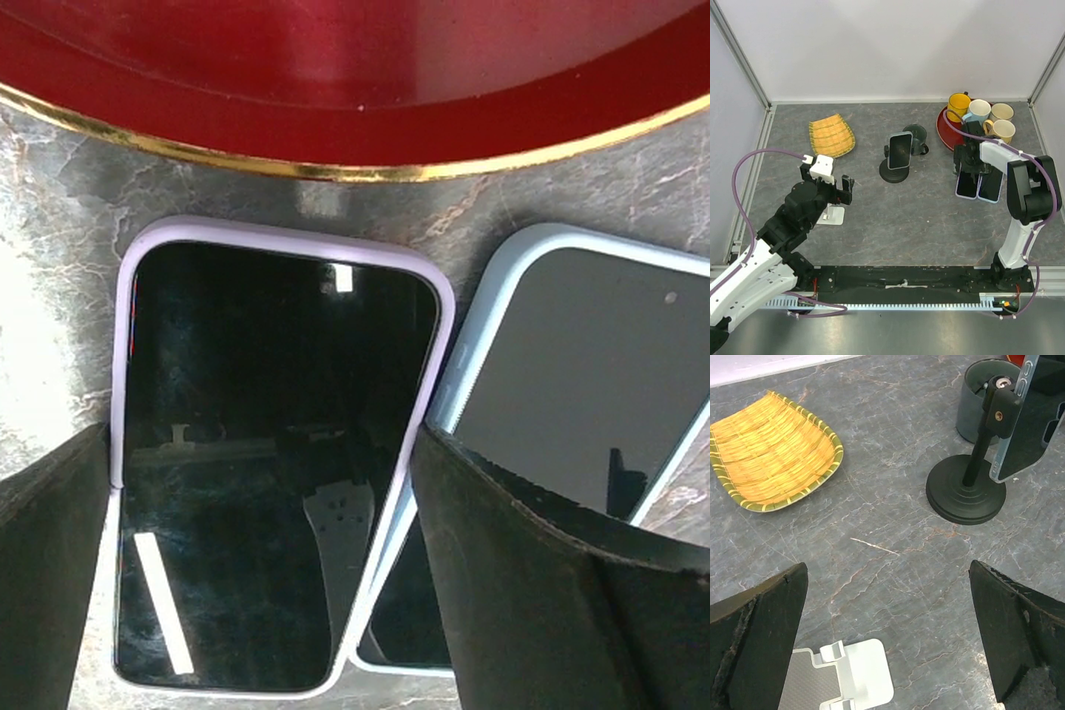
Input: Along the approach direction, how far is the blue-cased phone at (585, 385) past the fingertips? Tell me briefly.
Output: About 0.9 cm.
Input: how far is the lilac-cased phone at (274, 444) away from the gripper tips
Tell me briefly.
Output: 0.5 cm from the fingertips.
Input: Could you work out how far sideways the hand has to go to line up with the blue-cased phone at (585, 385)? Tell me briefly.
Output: Probably 8.3 cm to the right.
